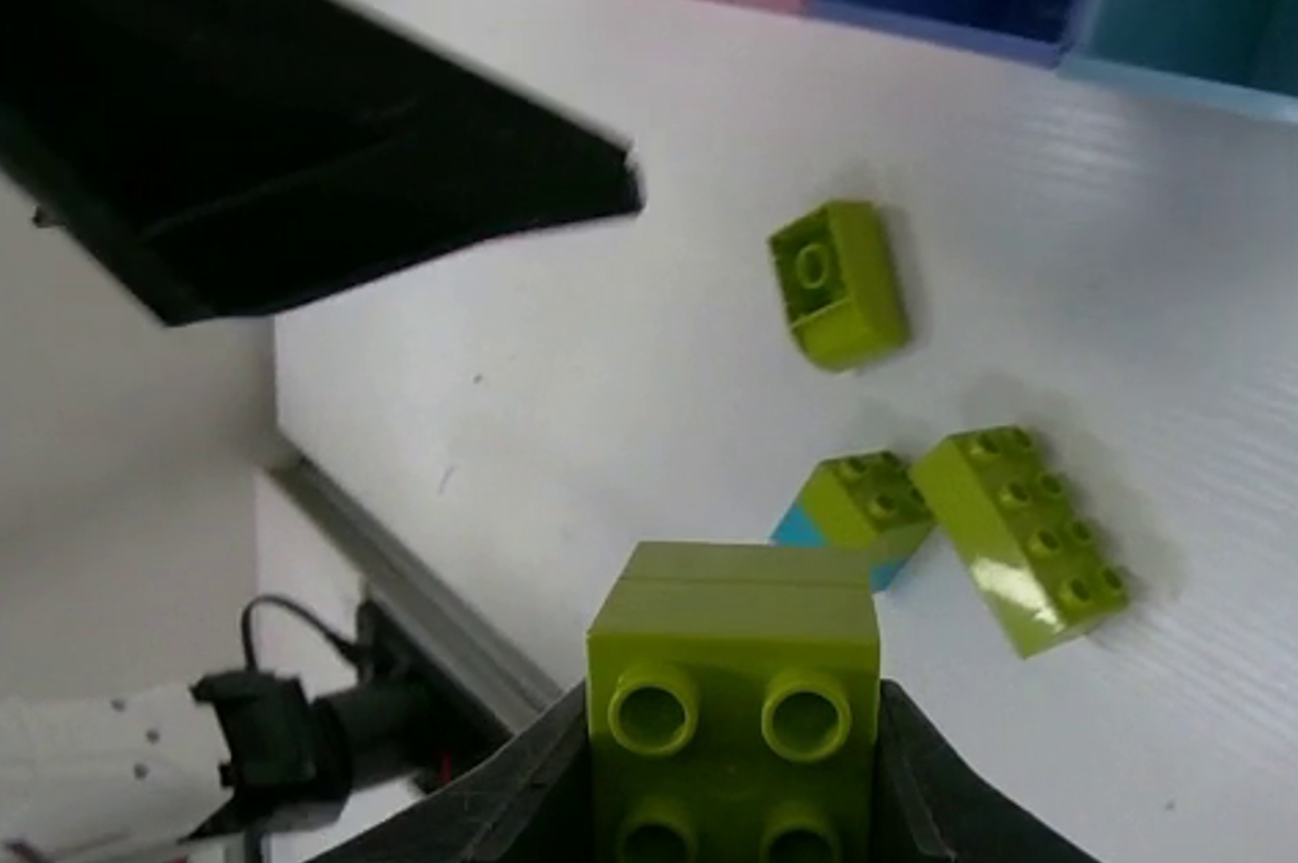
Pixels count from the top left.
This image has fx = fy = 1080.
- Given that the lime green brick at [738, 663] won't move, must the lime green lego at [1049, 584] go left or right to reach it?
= left
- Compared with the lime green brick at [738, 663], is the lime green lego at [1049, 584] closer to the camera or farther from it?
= farther
